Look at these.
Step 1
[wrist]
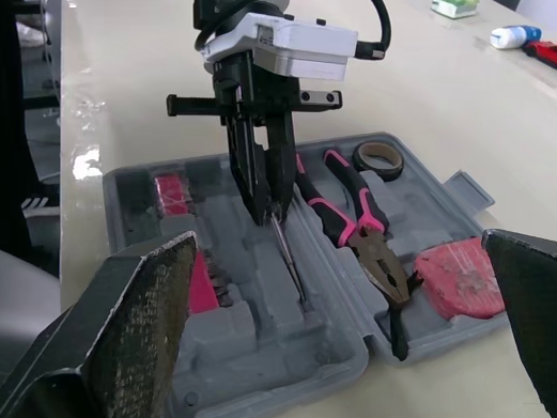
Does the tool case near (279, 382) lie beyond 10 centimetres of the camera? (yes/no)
yes
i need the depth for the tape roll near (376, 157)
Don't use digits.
thirty-five centimetres
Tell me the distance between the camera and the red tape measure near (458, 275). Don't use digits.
twenty-six centimetres
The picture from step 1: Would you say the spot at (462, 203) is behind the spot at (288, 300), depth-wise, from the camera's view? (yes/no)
yes
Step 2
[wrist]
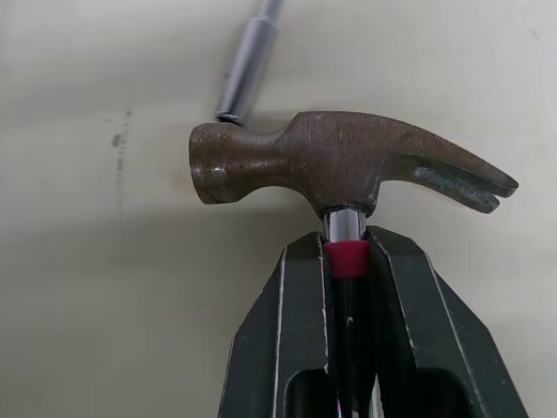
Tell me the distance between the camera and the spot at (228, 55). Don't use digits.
thirteen centimetres
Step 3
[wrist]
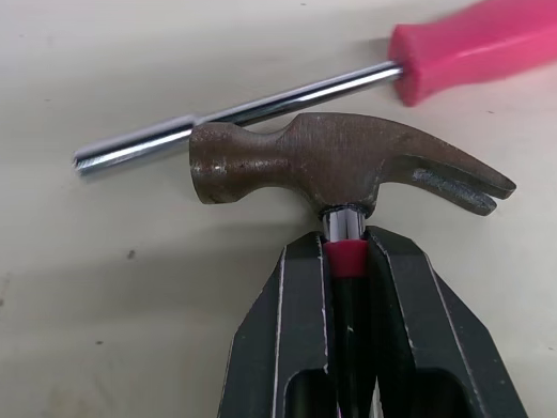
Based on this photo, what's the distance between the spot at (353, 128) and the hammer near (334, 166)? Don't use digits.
one centimetre
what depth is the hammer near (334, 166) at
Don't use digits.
nine centimetres
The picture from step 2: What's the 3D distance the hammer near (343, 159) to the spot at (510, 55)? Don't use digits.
six centimetres
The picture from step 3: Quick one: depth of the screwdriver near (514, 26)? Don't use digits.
ten centimetres
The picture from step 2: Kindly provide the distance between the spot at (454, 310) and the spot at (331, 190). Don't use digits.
four centimetres
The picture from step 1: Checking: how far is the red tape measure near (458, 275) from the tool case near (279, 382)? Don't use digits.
thirteen centimetres
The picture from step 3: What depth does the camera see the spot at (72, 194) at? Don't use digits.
twelve centimetres
